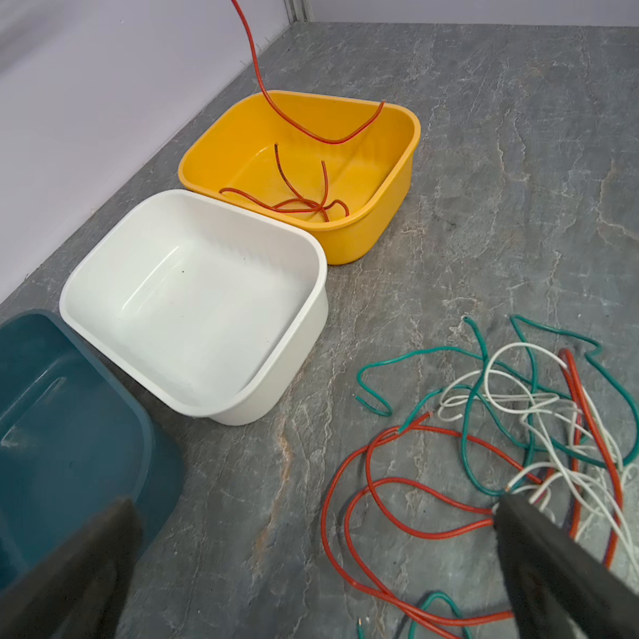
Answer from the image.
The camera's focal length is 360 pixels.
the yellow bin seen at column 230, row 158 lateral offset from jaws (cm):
left 9.4
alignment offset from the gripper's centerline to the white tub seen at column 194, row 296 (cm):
left 11.8, then down 6.8
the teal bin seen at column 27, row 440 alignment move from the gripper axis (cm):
left 26.4, then down 16.5
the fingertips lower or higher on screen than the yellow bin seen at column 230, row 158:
lower
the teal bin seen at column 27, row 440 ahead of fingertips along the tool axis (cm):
19.7
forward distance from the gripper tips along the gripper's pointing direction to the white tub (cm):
29.1
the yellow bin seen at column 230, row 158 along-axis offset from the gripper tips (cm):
42.6
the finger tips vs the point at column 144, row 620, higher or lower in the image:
higher
